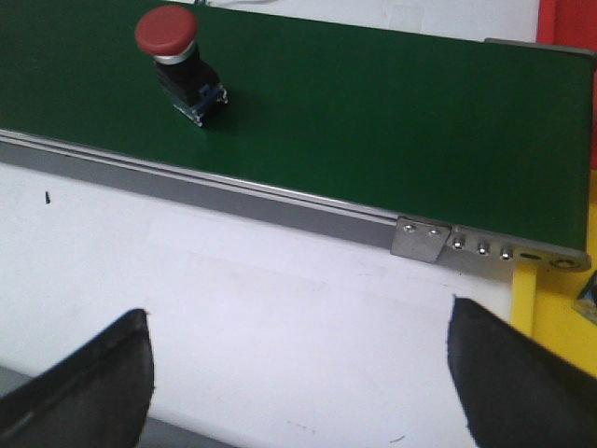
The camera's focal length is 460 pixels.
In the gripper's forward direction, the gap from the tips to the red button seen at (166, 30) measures 7.6 inches.
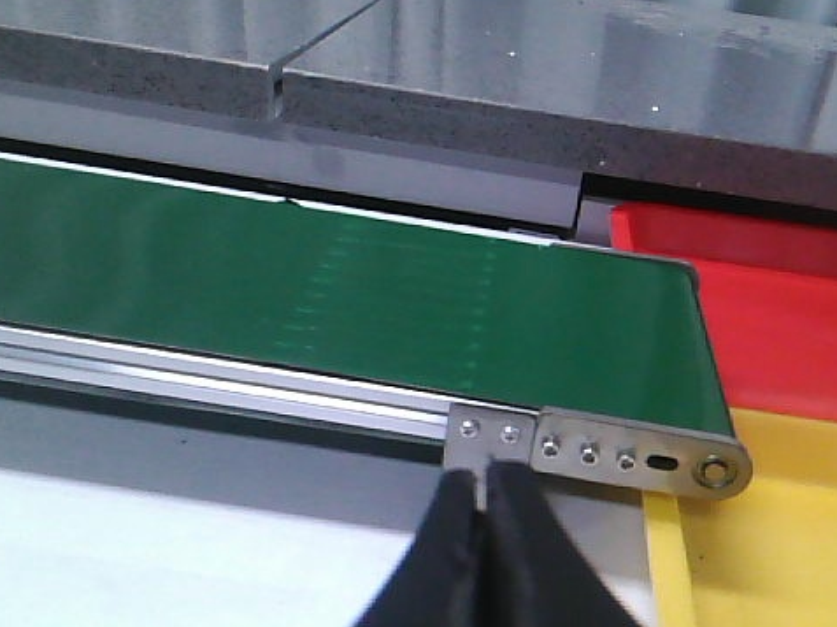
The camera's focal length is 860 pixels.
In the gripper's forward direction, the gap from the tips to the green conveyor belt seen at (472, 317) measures 10.0 inches.
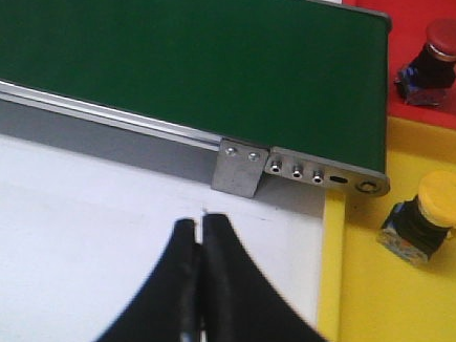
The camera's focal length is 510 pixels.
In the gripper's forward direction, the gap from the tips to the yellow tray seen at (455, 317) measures 7.3 inches.
